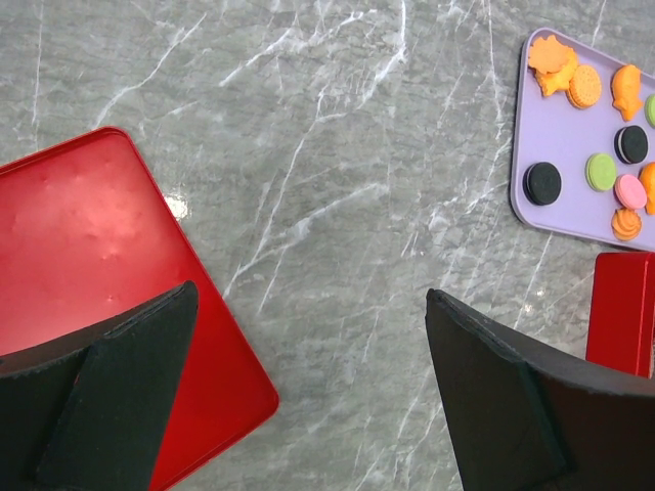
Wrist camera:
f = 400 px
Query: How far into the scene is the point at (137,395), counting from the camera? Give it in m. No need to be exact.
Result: 0.10 metres.
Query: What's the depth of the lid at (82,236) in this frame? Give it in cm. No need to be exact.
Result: 28 centimetres.
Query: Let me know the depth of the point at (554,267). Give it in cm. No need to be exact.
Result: 44 centimetres.
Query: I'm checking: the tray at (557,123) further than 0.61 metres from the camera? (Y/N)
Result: N.
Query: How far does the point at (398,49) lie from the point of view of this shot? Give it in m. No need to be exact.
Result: 0.38 metres.
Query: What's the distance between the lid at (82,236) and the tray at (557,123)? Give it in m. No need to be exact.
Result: 0.48 metres.
